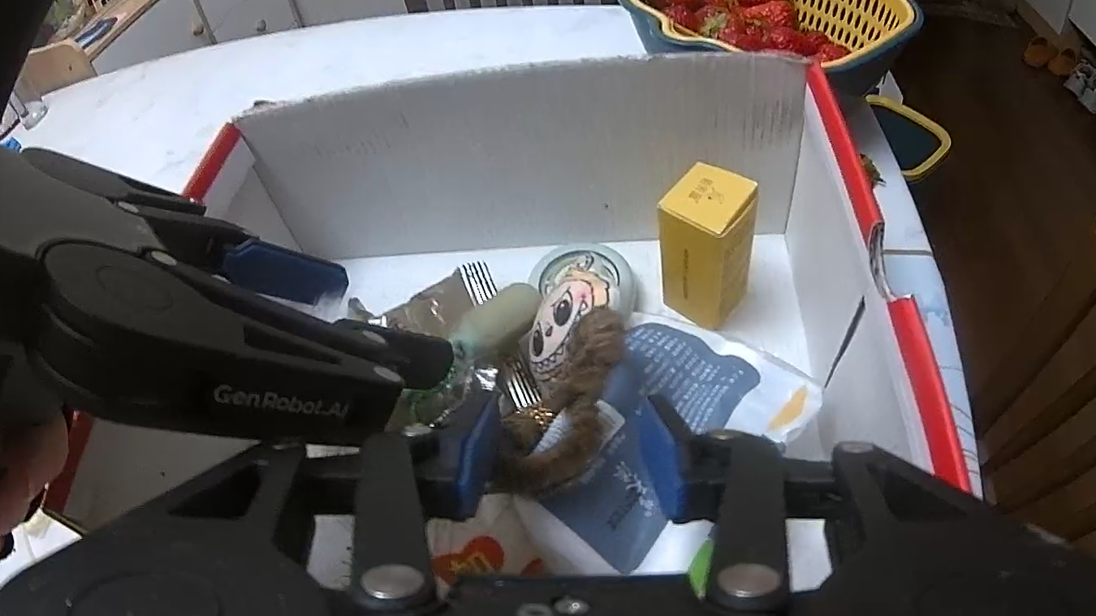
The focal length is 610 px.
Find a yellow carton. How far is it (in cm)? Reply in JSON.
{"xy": [709, 208], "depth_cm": 23.2}
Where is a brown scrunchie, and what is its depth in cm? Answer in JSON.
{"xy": [525, 472], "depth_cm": 17.0}
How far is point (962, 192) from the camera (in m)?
1.325
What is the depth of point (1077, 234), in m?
1.185
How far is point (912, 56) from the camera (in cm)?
175.3
